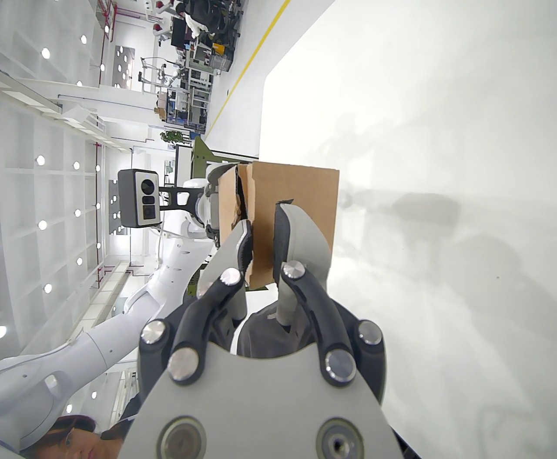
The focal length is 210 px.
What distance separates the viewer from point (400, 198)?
231mm

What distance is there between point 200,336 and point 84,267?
617.8 centimetres

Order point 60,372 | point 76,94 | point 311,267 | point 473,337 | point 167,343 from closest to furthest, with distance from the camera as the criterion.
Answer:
point 167,343 < point 311,267 < point 473,337 < point 60,372 < point 76,94

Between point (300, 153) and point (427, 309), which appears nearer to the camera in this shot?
point (427, 309)

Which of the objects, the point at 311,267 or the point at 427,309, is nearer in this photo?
the point at 311,267

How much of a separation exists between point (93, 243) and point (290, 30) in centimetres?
581.2

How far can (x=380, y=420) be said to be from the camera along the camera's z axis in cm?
4.6

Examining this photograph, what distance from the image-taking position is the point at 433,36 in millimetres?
191

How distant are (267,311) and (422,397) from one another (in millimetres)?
528

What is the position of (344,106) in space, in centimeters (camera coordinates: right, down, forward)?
(10.9, -17.2, 31.1)

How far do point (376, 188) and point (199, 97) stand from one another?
420.9 cm

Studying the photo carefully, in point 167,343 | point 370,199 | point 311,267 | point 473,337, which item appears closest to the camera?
point 167,343

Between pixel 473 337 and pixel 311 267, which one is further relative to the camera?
pixel 473 337

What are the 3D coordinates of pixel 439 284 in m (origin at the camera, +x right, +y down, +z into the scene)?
(0.160, 0.063, 0.191)

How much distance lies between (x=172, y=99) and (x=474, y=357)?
4.410 m

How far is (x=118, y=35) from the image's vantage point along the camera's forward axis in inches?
153.98

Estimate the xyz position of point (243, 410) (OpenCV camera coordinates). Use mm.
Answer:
(-7, 47, 47)

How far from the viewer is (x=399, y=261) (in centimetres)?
23.0

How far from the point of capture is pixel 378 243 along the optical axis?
0.846ft

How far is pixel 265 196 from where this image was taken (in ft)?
0.417

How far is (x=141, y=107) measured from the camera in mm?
3548

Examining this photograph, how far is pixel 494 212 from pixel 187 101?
14.147 feet

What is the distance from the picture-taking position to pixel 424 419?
0.632 ft
